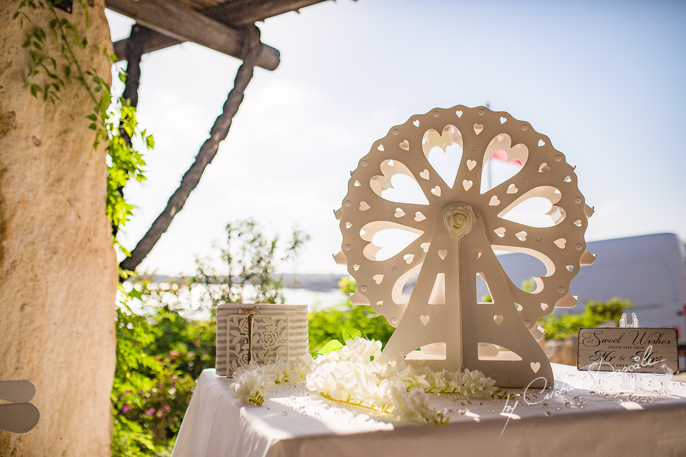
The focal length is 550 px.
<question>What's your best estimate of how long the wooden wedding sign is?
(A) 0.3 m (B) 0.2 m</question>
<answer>(B) 0.2 m</answer>
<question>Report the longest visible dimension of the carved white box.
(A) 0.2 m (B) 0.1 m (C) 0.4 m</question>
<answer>(A) 0.2 m</answer>
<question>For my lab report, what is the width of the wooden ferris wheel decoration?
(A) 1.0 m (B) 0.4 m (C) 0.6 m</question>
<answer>(C) 0.6 m</answer>
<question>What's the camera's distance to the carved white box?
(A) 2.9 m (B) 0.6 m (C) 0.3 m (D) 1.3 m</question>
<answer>(D) 1.3 m</answer>
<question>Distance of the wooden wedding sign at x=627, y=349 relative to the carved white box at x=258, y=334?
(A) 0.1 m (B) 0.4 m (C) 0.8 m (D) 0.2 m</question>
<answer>(C) 0.8 m</answer>
